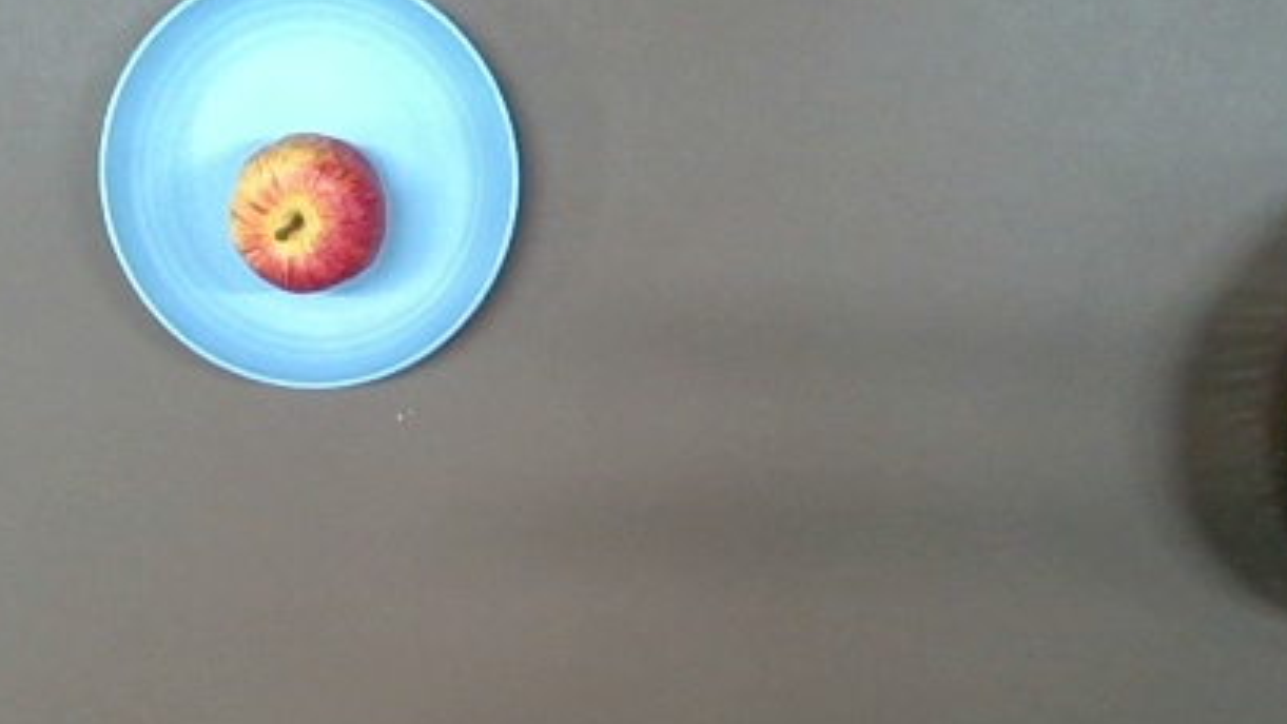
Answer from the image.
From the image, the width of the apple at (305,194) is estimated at 7 centimetres.
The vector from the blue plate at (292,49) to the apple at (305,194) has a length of 9 centimetres.
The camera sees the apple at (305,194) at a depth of 55 centimetres.
